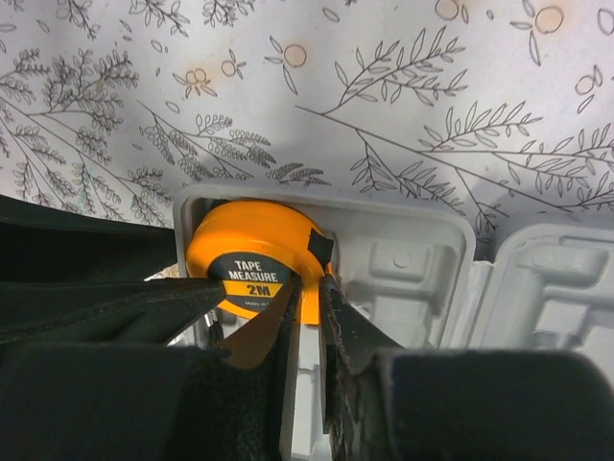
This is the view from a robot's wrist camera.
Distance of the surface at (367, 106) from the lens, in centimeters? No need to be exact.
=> approximately 15cm
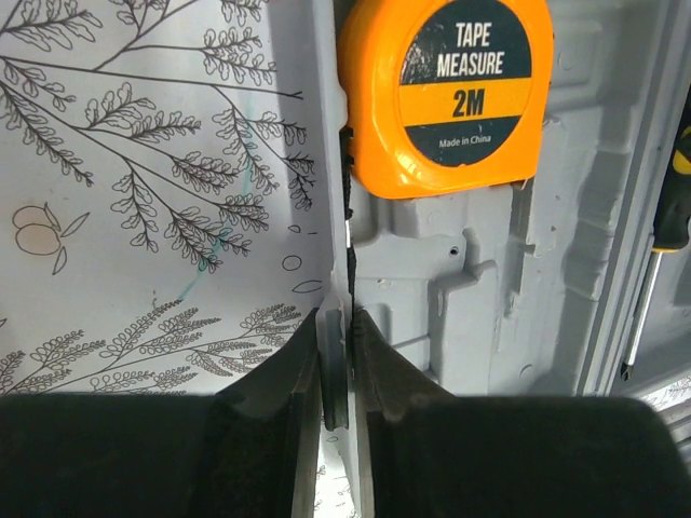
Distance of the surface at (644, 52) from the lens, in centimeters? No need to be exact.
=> approximately 14cm
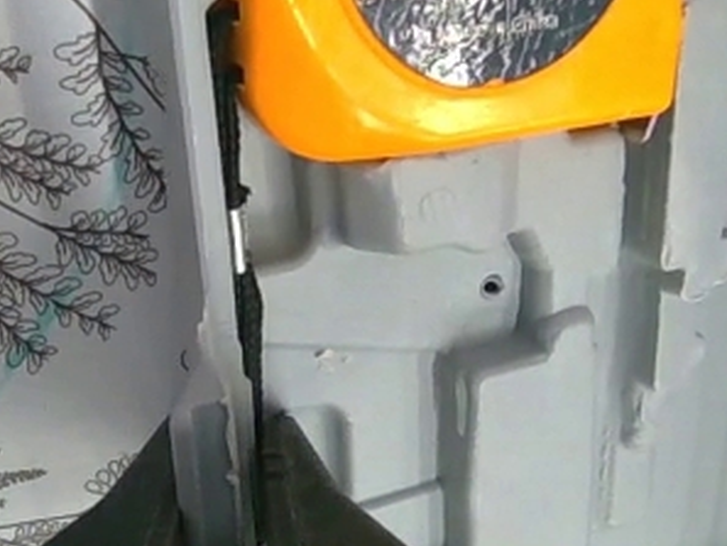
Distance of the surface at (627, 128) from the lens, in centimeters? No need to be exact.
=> approximately 15cm
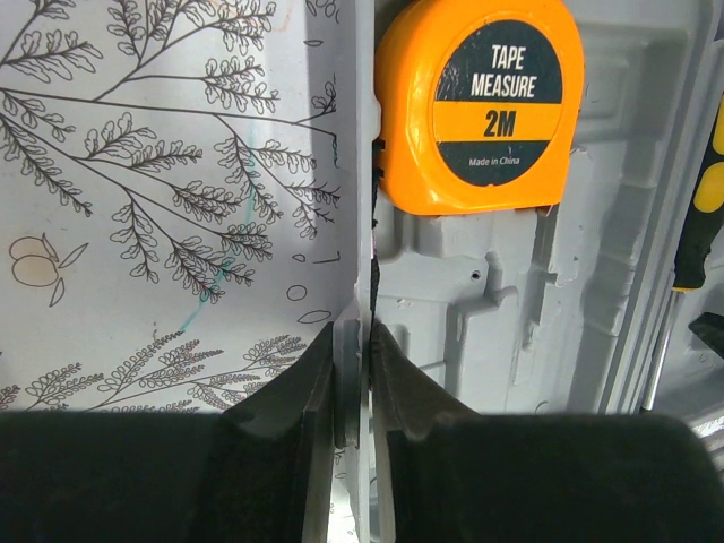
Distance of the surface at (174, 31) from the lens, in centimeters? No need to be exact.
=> approximately 10cm
